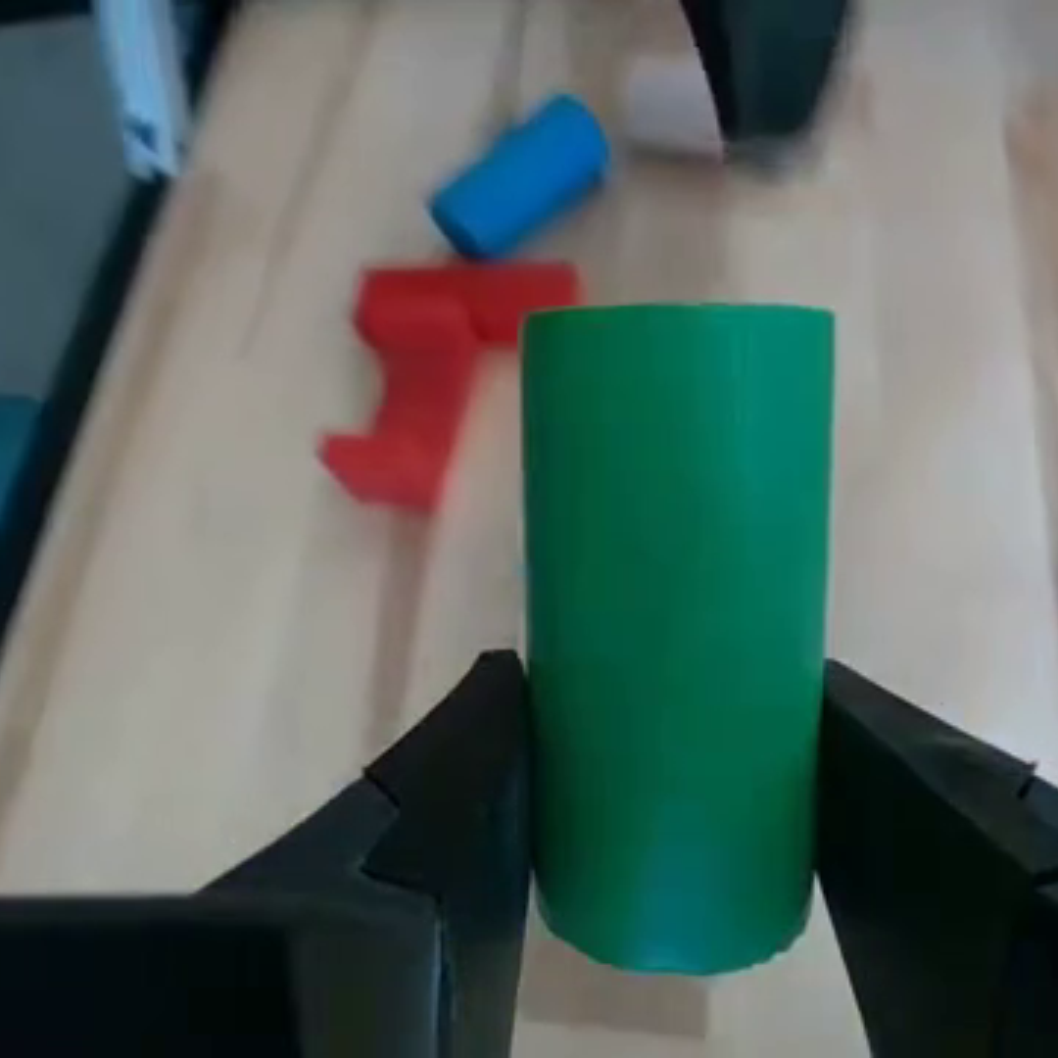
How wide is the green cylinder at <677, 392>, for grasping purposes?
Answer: Around 1.0 inches
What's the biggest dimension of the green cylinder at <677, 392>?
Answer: Around 2.3 inches
